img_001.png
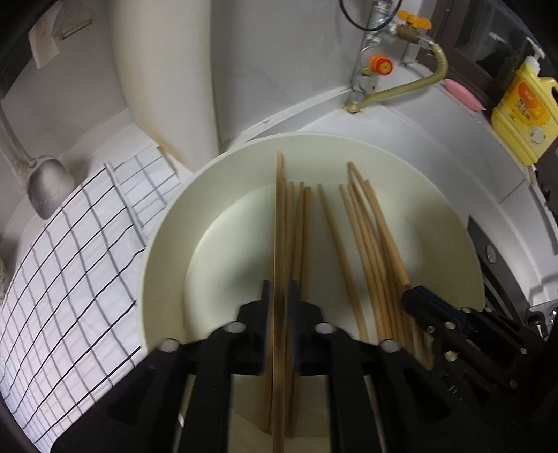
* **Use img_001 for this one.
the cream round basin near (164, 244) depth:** 13.8cm
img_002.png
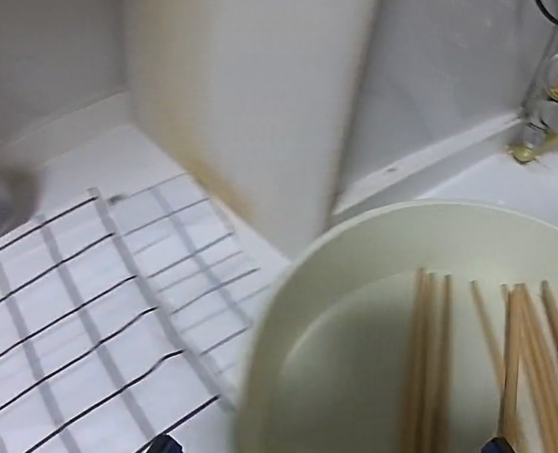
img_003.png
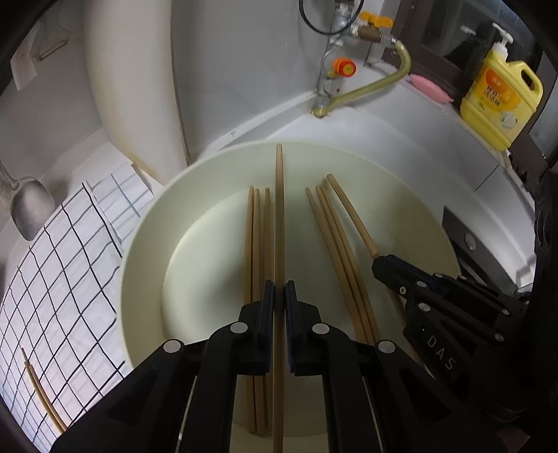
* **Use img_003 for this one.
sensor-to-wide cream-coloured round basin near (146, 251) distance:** 14.5cm
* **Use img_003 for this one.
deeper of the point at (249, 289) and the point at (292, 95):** the point at (292, 95)
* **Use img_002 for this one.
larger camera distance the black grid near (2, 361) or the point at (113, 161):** the point at (113, 161)
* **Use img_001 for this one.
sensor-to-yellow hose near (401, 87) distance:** 24.7cm
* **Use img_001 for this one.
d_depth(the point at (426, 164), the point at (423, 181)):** 13.7cm
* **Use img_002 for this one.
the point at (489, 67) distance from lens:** 36.0cm
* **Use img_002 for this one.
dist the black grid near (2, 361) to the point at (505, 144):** 52.2cm
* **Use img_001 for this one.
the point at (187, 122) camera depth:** 17.7cm
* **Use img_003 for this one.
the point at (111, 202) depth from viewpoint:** 22.1cm
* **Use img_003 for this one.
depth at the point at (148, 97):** 13.7cm
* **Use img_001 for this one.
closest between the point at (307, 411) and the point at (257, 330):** the point at (257, 330)
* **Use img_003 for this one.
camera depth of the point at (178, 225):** 18.3cm
